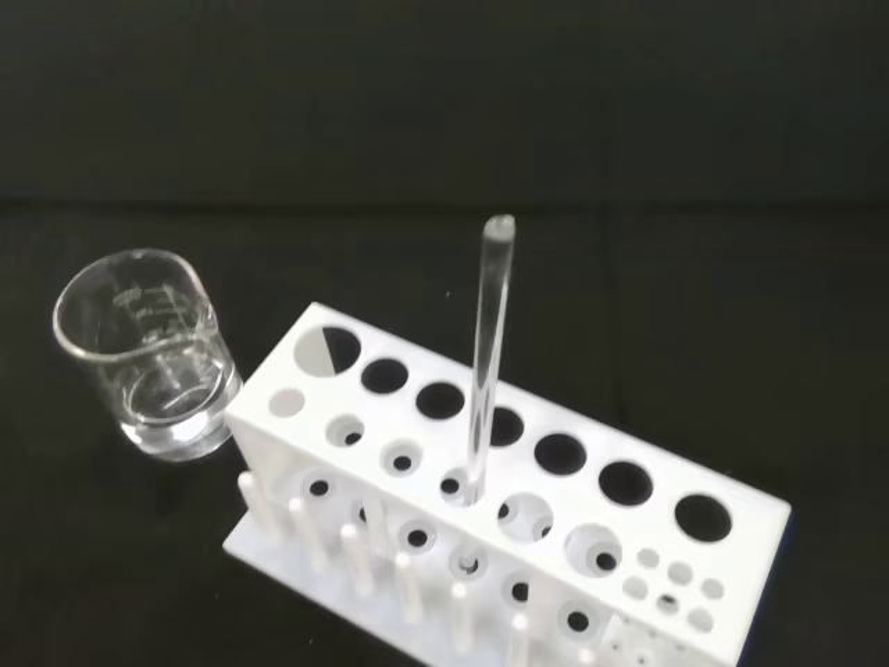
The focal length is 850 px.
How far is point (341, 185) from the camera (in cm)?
58.0
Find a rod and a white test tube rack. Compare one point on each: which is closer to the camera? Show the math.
Rod: pixel (497, 236), depth ~ 20.5 cm
White test tube rack: pixel (338, 434), depth ~ 36.8 cm
Depths: 20.5 < 36.8
Answer: rod
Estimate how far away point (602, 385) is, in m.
0.47
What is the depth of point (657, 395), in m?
0.47
